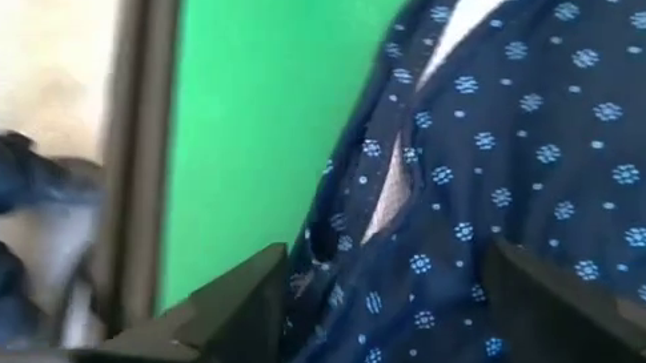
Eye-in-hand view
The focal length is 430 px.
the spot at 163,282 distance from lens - 5 inches
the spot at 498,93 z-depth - 5 inches
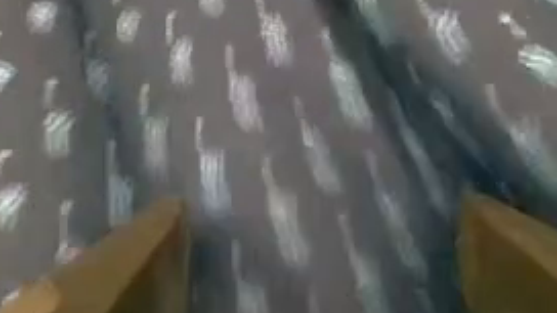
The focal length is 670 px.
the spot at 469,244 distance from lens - 4 inches
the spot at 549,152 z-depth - 4 inches
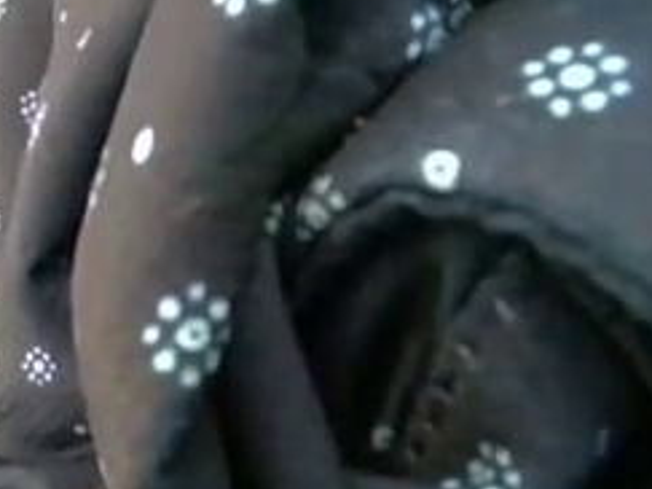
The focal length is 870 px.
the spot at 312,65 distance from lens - 3 inches
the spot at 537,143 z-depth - 3 inches
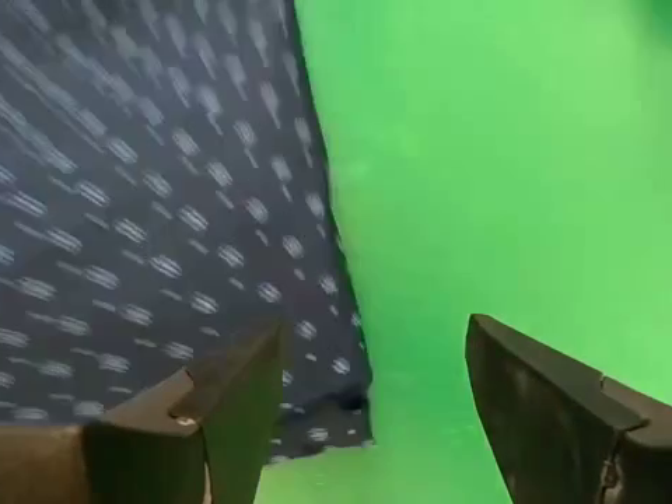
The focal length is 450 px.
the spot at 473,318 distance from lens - 4 inches
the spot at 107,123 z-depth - 6 inches
